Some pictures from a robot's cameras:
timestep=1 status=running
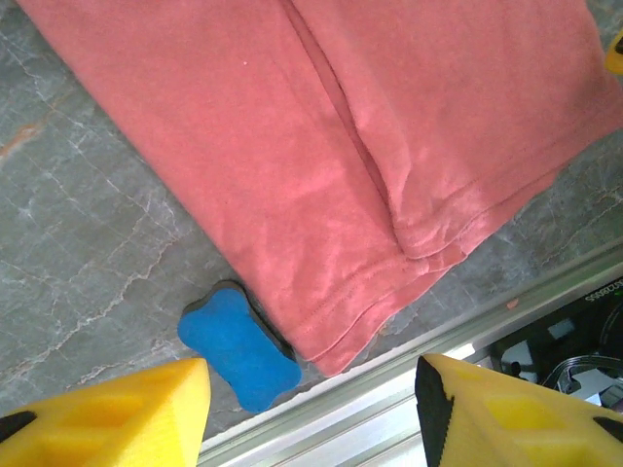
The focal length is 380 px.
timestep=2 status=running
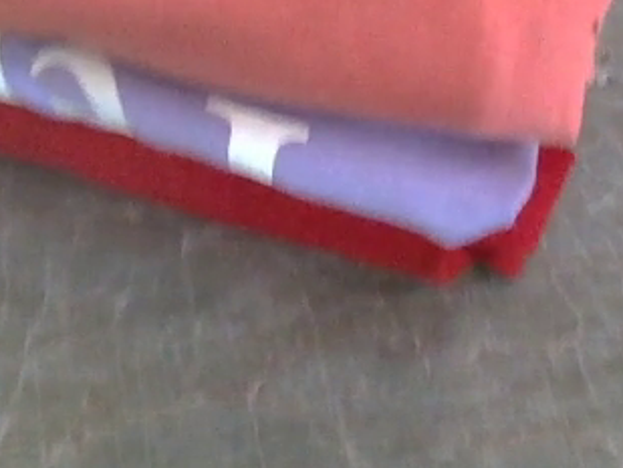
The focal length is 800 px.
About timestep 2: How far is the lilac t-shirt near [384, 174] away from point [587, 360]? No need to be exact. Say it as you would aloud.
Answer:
Three inches
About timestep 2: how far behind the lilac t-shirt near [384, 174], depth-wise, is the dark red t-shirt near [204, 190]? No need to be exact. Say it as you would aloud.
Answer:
Two inches
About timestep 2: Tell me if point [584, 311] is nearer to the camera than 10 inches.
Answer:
Yes
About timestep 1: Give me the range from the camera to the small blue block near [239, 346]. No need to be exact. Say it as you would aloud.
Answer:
Eight inches
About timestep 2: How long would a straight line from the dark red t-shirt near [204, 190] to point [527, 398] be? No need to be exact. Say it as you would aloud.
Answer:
Four inches
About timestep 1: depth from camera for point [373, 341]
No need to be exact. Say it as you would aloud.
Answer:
Nine inches
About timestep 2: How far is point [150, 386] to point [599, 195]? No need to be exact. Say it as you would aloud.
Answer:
Five inches
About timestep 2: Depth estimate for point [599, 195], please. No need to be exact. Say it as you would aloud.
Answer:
Nine inches
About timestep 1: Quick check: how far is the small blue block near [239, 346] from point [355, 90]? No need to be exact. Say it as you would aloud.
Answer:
Six inches
